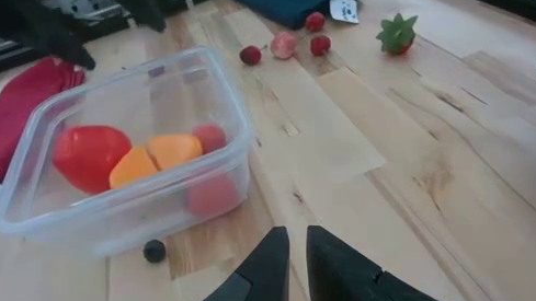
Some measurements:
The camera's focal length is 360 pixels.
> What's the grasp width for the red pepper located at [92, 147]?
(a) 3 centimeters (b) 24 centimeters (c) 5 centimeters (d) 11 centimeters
(c)
